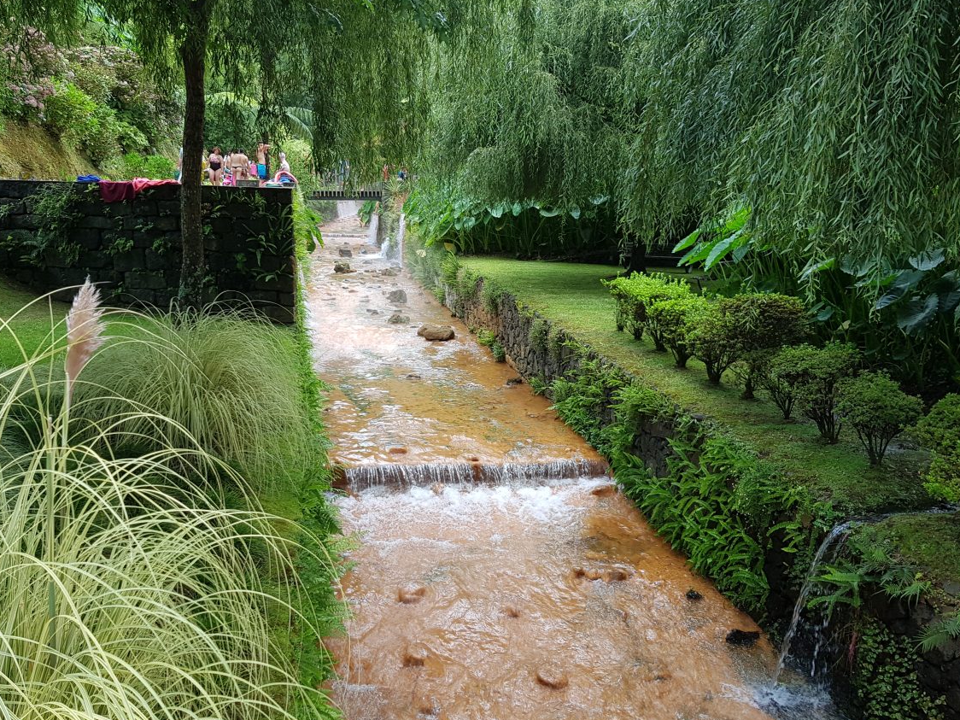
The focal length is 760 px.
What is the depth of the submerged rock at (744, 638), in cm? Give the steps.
Opposite edges: (725, 636), (759, 639)
True size ≈ 18.6 cm
Size in the image = √((759 − 725)² + (639 − 636)²) = 34 px
Depth = focal length × true size ÷ size in the image = 760 × 18.6 ÷ 34 = 415.8 cm
